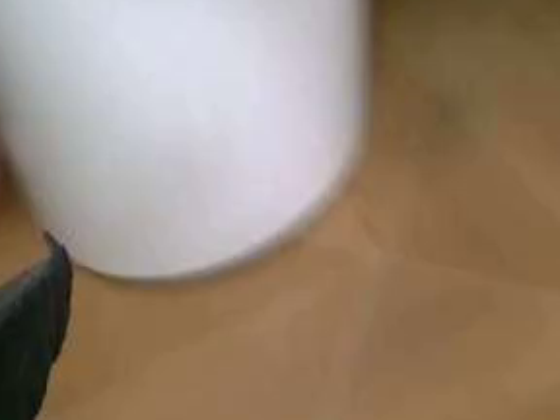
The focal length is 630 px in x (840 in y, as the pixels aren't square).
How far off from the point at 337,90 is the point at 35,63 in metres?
0.223

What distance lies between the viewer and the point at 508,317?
1.492 feet

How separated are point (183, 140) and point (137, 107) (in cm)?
3.7

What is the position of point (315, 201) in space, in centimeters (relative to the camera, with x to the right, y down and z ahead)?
(3.0, -0.5, 52.2)

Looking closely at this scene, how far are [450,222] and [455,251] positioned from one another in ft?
0.087

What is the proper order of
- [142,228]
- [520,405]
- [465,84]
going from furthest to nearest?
[465,84] > [142,228] > [520,405]

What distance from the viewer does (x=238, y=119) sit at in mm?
455

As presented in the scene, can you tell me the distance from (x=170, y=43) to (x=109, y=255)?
16.7 centimetres

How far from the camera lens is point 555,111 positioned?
58.2 centimetres

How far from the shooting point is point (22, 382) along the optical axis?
9.6cm

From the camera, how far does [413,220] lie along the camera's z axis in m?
0.529

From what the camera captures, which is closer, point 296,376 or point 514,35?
point 296,376

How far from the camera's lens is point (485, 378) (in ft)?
1.405

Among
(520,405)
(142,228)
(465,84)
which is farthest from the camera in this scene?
(465,84)

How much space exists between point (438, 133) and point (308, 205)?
0.152m

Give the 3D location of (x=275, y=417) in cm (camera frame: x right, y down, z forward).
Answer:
(-0.3, 10.9, 43.6)

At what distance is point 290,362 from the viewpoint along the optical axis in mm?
462

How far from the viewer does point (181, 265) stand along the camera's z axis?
511 millimetres

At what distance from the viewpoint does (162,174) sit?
0.467 meters

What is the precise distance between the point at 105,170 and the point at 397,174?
25.4cm

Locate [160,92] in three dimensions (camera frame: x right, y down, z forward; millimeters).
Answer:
(-81, -59, 434)

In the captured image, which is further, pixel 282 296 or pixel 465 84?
pixel 465 84
